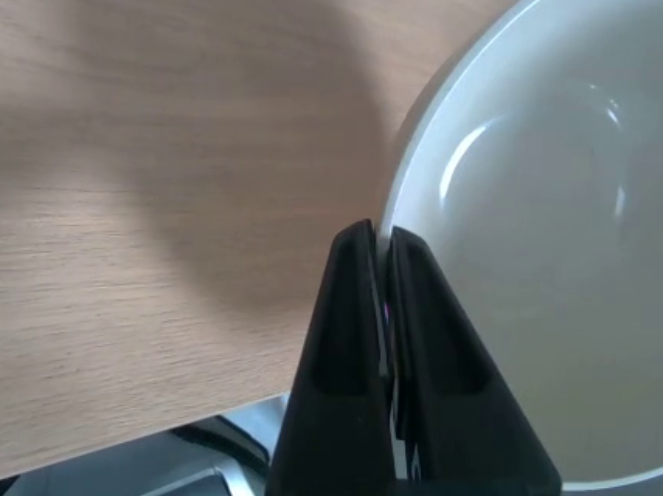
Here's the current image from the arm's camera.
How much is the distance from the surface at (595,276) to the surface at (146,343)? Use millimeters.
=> 148 mm
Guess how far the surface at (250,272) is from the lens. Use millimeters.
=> 147 mm
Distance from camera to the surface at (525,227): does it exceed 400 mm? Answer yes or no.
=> no
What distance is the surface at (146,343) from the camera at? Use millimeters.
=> 124 mm
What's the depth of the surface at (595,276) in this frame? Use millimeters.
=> 175 mm
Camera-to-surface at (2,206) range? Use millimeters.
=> 109 mm
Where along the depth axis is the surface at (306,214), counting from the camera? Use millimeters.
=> 166 mm
